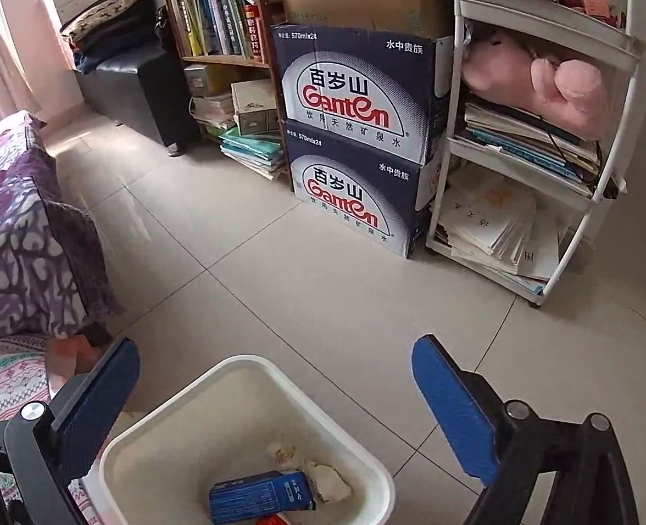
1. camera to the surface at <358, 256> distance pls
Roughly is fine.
Around 30 in
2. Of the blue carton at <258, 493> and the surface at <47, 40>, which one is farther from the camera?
The surface at <47, 40>
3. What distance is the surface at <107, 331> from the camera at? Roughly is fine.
Around 25 in
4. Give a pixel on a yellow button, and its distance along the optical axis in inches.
Not in view
